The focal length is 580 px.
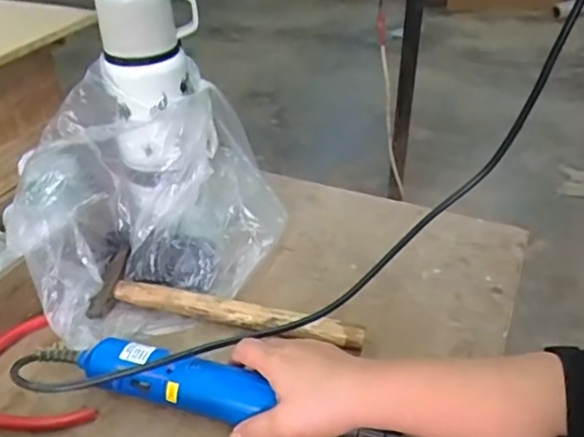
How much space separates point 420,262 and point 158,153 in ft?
0.894

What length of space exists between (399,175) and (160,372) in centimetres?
104.0

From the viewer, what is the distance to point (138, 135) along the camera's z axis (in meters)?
0.503

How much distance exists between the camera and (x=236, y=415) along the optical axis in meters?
0.415

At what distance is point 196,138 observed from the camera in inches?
20.68

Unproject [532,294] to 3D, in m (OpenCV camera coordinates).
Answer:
(0.603, 0.189, 1.452)

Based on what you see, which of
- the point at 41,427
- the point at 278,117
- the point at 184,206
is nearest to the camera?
the point at 41,427

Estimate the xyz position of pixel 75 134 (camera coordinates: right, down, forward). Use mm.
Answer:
(-195, -76, 518)

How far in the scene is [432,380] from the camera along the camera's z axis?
1.168 ft

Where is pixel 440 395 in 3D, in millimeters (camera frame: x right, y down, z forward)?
(90, 107, 350)

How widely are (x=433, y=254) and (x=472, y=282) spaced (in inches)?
1.92

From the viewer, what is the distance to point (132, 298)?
0.520 m

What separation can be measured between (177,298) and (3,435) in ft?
0.549

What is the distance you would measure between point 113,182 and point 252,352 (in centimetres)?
22.0

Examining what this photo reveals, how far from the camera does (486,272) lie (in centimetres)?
55.7

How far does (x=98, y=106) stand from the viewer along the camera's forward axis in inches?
19.92

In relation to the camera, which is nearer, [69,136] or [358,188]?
[69,136]

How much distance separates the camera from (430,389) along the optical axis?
0.353 m

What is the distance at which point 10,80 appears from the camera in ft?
1.761

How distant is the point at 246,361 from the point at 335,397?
0.083 meters

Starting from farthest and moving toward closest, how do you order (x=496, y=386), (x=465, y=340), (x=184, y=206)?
1. (x=184, y=206)
2. (x=465, y=340)
3. (x=496, y=386)

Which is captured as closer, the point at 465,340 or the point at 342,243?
the point at 465,340
